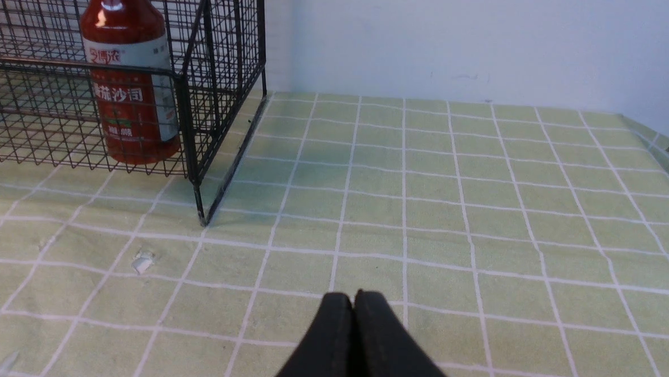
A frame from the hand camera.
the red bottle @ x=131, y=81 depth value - 13.5 inches
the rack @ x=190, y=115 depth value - 13.2 inches
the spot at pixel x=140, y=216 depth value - 15.6 inches
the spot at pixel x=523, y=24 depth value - 21.4 inches
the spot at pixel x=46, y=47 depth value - 23.2 inches
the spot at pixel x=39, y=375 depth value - 11.0 inches
